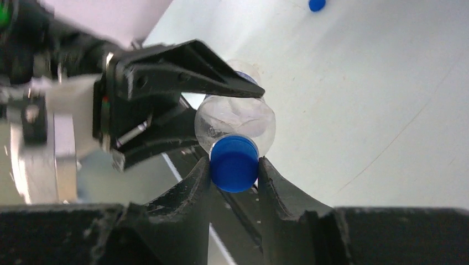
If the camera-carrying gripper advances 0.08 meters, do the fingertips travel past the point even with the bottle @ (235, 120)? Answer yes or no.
Yes
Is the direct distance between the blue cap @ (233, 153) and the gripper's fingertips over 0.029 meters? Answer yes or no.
No
